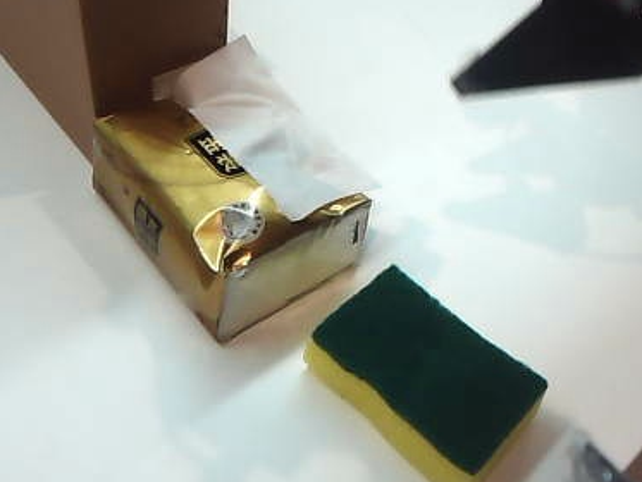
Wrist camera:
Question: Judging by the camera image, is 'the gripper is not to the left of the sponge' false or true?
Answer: False

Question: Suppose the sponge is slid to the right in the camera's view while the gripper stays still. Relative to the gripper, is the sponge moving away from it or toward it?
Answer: Away from it

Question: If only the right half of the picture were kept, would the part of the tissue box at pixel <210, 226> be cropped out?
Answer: Yes

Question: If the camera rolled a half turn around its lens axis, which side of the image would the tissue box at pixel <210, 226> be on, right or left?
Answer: Right

